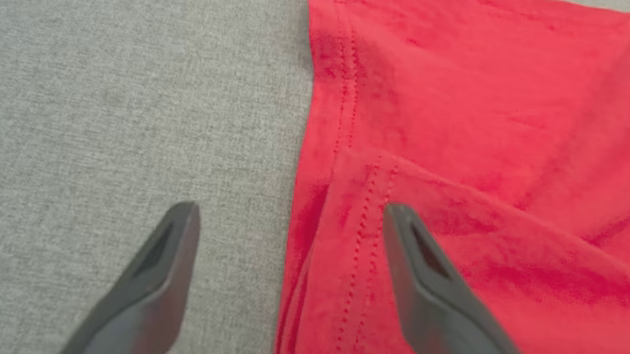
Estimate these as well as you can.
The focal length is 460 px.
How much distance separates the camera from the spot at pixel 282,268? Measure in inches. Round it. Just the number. 5
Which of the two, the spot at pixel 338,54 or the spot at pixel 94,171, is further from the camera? spot at pixel 338,54
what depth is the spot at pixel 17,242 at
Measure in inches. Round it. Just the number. 5
